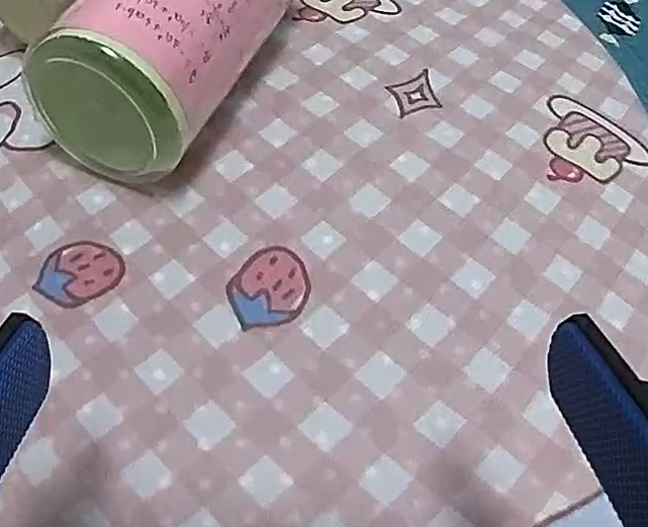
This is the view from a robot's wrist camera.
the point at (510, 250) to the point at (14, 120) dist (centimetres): 21.2
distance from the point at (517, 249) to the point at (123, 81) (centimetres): 14.8
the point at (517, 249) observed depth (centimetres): 22.0
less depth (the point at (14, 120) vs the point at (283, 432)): point at (283, 432)
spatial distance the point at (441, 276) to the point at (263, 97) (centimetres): 11.0
